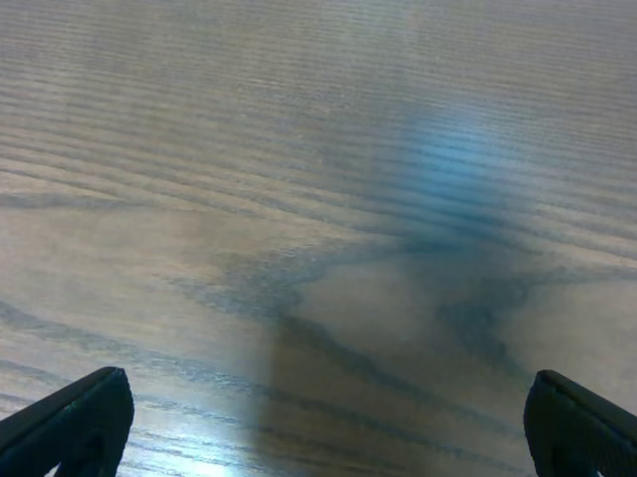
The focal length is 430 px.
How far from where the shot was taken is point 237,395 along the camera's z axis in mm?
180

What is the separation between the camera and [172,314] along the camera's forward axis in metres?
0.193

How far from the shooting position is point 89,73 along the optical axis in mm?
243

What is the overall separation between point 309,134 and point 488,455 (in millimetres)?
167

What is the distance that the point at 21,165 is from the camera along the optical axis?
0.223 meters

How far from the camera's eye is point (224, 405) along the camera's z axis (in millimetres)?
179

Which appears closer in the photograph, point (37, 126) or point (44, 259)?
point (44, 259)

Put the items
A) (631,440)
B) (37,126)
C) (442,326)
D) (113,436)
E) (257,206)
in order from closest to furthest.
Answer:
(631,440) → (113,436) → (442,326) → (257,206) → (37,126)

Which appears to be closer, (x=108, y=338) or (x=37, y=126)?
(x=108, y=338)

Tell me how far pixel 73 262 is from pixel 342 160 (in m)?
0.138

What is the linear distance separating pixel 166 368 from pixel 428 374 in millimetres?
111

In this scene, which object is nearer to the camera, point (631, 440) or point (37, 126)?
point (631, 440)

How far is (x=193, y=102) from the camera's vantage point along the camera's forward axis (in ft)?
0.766

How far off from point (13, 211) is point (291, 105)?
149 mm

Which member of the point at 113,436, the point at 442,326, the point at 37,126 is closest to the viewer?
the point at 113,436

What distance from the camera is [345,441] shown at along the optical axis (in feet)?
0.565

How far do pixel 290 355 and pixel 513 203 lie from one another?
12.7 centimetres

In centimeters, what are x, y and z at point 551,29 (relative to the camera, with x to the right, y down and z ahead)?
(13.5, -12.1, 24.5)

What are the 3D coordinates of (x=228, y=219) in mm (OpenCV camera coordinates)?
(-43, -9, 208)

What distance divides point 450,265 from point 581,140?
10.0 cm

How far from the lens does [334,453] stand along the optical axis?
0.560 ft

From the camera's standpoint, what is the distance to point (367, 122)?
22.6 centimetres

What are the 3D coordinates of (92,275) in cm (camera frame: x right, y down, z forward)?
(-10.5, 1.7, 20.1)
